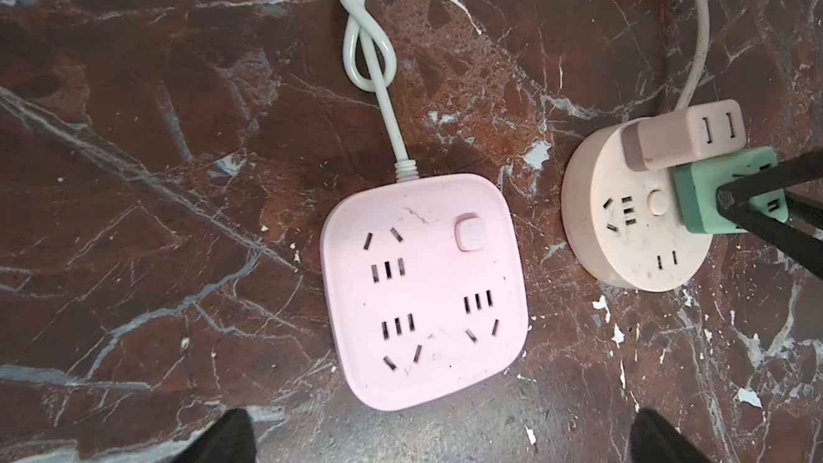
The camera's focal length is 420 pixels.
If this photo were rotated 90 degrees counterclockwise, would the round beige socket hub be above or below the pink square socket? Answer in JSON.
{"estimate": "above"}
To start with the rightmost of the two items in the image, which should the arm pick up, the pink square socket or the round beige socket hub? Answer in JSON.
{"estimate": "the round beige socket hub"}
Looking at a transparency of this image from the side where it reads correctly, is the green plug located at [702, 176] to the left or right? Answer in JSON.
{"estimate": "right"}
